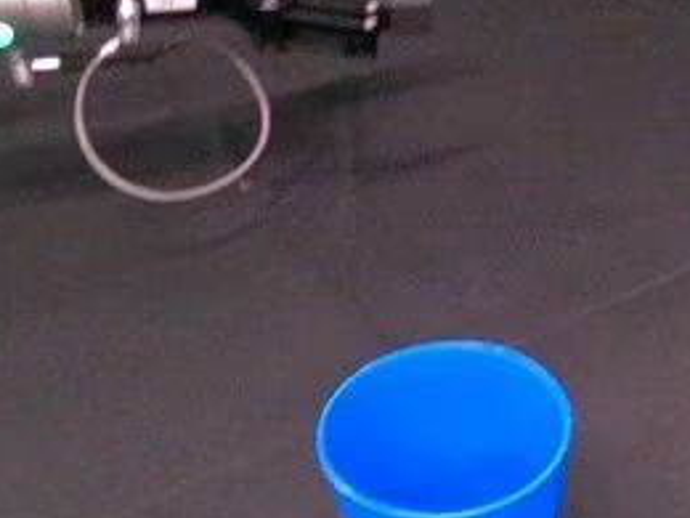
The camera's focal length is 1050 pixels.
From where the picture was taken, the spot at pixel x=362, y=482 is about 28.3 cm away.
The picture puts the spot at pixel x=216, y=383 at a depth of 41.6 cm.
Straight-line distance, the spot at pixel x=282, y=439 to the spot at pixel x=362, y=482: 10.5 cm.
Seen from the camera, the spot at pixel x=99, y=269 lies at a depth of 49.6 cm.
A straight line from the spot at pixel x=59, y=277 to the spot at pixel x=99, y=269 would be 1.8 cm long.
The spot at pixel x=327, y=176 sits 54.3 cm from the camera.
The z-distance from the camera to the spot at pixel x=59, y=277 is 49.6 cm.
